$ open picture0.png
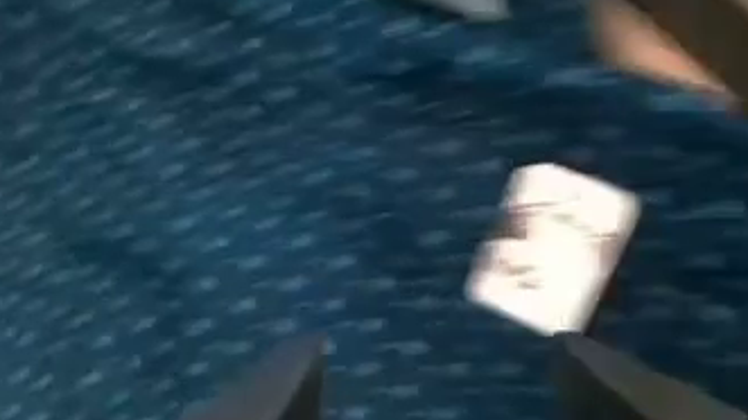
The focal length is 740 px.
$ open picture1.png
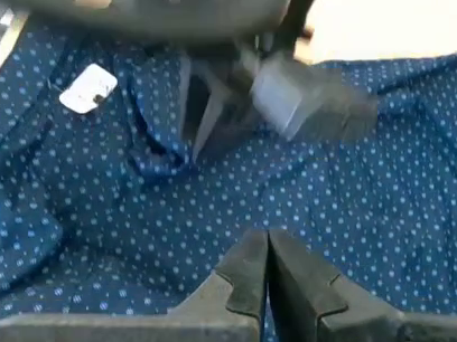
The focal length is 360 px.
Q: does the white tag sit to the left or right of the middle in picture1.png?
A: left
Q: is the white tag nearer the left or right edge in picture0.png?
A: right
